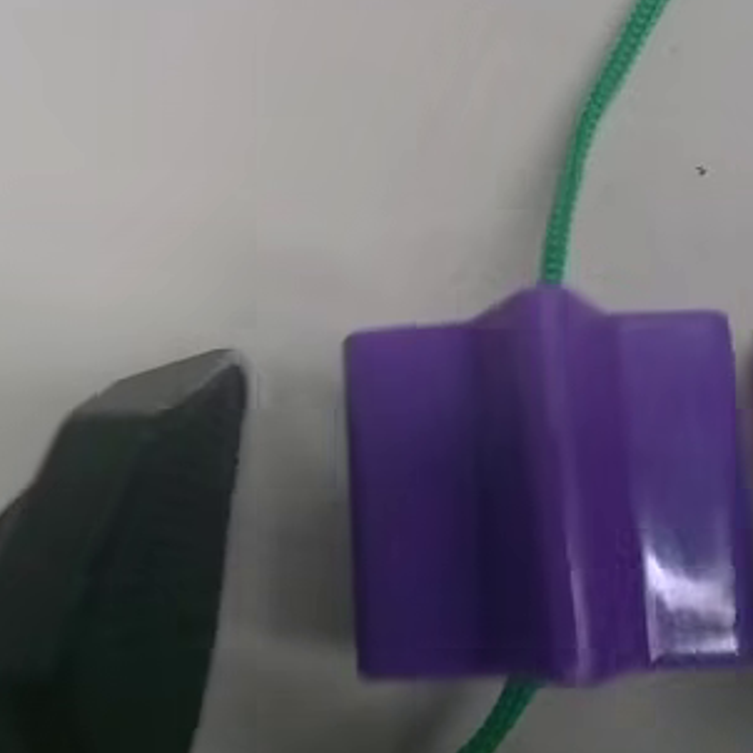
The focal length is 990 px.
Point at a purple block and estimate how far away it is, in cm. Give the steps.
Position in the image: (552, 507)
Edges: (524, 291), (567, 681)
Span in pixels = √((567 - 524)² + (681 - 291)²) = 392 px
True span ≈ 2.8 cm
Distance = focal length × true span / span in pixels = 990 × 2.8 / 392 = 7.1 cm
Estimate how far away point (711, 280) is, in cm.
10.3
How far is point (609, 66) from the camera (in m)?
0.109
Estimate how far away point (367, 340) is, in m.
0.084
